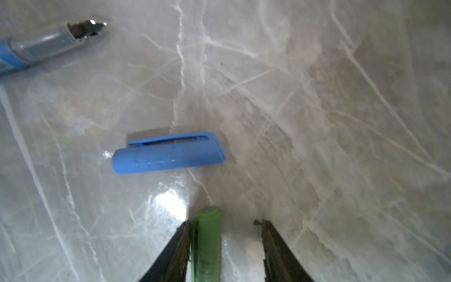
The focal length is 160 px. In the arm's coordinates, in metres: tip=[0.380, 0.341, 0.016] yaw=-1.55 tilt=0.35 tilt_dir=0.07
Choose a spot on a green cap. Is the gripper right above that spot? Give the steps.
Green cap: pixel (207, 234)
Spot straight below the gripper: (223, 229)
Error right in the picture ~ -0.010 m
Error up in the picture ~ -0.001 m
Picture right, in the arm's axes = (cos(yaw), sin(yaw)) = (cos(-1.55), sin(-1.55)) = (0.021, -1.000)
Picture up, in the arm's axes = (-sin(yaw), cos(yaw)) = (1.000, 0.021)
Move = error right * picture right + error up * picture up = -0.010 * (0.021, -1.000) + (-0.001) * (1.000, 0.021) = (-0.001, 0.010) m
Goal = tip + move = (0.380, 0.341) + (-0.001, 0.010) = (0.379, 0.351) m
Distance to move = sqrt((-0.001)**2 + 0.010**2) = 0.010 m
Lined up (within 0.02 m)? 0.010 < 0.02, so yes
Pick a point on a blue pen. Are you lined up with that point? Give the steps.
Blue pen: pixel (48, 46)
Spot straight below the gripper: (223, 229)
Error right in the picture ~ -0.089 m
Error up in the picture ~ 0.097 m
Picture right, in the arm's axes = (cos(yaw), sin(yaw)) = (cos(-1.55), sin(-1.55)) = (0.021, -1.000)
Picture up, in the arm's axes = (-sin(yaw), cos(yaw)) = (1.000, 0.021)
Move = error right * picture right + error up * picture up = -0.089 * (0.021, -1.000) + 0.097 * (1.000, 0.021) = (0.095, 0.091) m
Goal = tip + move = (0.380, 0.341) + (0.095, 0.091) = (0.475, 0.432) m
Distance to move = sqrt(0.095**2 + 0.091**2) = 0.132 m
Lined up (within 0.02 m)? 0.132 >= 0.02, so no
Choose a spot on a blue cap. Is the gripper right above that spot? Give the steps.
Blue cap: pixel (168, 152)
Spot straight below the gripper: (223, 229)
Error right in the picture ~ -0.029 m
Error up in the picture ~ 0.046 m
Picture right, in the arm's axes = (cos(yaw), sin(yaw)) = (cos(-1.55), sin(-1.55)) = (0.021, -1.000)
Picture up, in the arm's axes = (-sin(yaw), cos(yaw)) = (1.000, 0.021)
Move = error right * picture right + error up * picture up = -0.029 * (0.021, -1.000) + 0.046 * (1.000, 0.021) = (0.045, 0.030) m
Goal = tip + move = (0.380, 0.341) + (0.045, 0.030) = (0.425, 0.371) m
Distance to move = sqrt(0.045**2 + 0.030**2) = 0.054 m
Lined up (within 0.02 m)? 0.054 >= 0.02, so no
